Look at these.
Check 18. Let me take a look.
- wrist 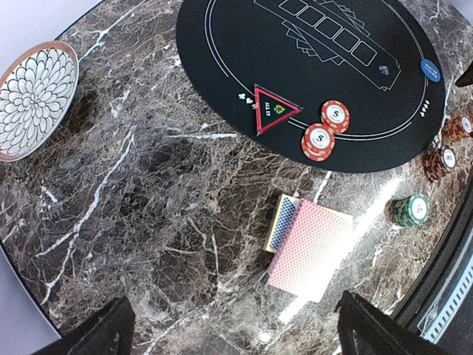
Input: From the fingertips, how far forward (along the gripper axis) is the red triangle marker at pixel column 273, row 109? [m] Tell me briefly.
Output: The red triangle marker at pixel column 273, row 109: 0.253 meters.
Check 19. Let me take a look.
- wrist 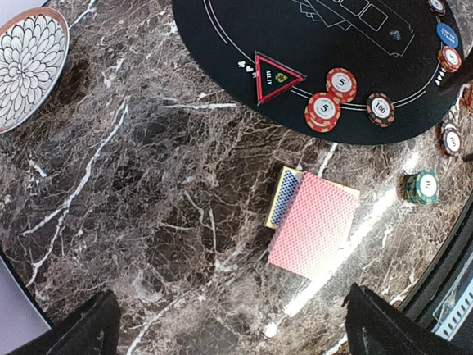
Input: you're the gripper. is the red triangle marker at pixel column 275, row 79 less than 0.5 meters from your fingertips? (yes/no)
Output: Yes
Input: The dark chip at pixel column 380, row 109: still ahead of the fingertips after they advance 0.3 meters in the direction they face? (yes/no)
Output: No
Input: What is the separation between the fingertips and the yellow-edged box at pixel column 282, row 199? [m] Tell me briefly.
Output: roughly 0.198 meters
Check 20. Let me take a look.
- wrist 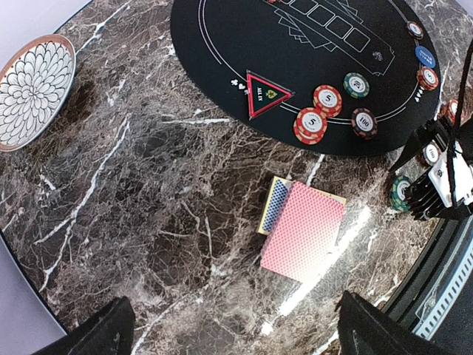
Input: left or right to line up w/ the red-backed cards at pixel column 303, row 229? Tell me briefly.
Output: From what I can see, right.
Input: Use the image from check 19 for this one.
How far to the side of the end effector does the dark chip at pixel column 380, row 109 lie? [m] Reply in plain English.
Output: For the dark chip at pixel column 380, row 109: 0.183 meters right.
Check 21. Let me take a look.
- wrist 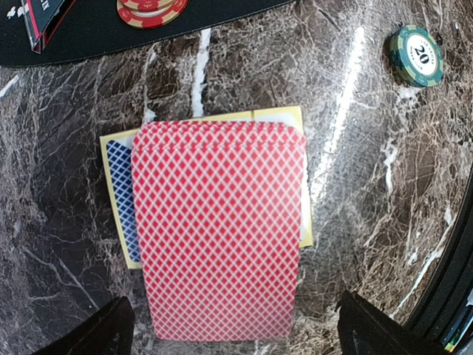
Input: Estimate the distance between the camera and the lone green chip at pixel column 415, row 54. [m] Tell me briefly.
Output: Estimated at 0.108 meters.
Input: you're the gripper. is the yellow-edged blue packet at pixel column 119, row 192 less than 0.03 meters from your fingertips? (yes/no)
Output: No
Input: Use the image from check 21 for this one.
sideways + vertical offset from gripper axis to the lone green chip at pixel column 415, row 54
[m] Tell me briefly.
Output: Translate 0.106 meters right and 0.109 meters up.
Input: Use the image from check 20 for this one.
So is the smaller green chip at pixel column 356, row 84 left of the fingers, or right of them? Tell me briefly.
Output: Right!
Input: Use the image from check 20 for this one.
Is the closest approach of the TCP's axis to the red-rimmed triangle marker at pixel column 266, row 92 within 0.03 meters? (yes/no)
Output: No
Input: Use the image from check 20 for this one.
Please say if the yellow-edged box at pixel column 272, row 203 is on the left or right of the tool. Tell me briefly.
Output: I'd say right.
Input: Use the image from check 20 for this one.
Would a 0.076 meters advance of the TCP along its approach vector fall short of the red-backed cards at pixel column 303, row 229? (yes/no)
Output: Yes
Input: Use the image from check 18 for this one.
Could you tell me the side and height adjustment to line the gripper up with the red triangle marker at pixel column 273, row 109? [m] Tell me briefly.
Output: Move the gripper 0.051 meters right and 0.041 meters up.
